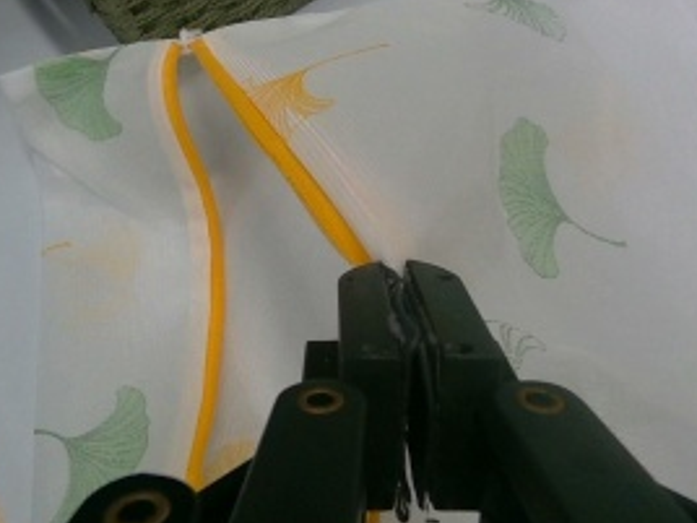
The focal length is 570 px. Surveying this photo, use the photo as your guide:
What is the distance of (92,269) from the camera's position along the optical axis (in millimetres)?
257

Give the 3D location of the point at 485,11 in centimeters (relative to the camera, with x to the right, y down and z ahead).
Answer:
(6.8, -12.4, 28.4)

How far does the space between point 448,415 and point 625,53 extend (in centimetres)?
25.9

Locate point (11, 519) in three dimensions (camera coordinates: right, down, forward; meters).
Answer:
(-0.130, 0.100, 0.214)

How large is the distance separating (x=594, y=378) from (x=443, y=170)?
10.5 cm

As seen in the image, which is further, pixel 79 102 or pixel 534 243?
pixel 79 102

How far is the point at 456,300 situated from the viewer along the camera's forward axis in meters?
0.096

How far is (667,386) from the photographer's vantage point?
20.3cm

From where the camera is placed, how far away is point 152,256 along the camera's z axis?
256 mm

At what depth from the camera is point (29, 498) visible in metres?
0.216

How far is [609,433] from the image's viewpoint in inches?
2.56

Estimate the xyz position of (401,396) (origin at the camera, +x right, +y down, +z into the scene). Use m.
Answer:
(0.008, 0.019, 0.081)

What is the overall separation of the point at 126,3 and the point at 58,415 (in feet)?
0.616

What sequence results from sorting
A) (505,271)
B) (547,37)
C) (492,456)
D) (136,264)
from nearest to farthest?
(492,456) < (505,271) < (136,264) < (547,37)

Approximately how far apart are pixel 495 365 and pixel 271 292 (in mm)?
170

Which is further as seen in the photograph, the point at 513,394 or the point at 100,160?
the point at 100,160

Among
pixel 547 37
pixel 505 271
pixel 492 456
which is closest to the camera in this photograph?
pixel 492 456

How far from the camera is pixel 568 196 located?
0.242 metres

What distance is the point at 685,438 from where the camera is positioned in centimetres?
19.4

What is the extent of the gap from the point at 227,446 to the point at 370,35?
0.189 m

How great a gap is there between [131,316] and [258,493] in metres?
0.205

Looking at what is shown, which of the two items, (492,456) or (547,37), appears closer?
(492,456)

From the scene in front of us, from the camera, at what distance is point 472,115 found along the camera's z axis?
25.9 cm
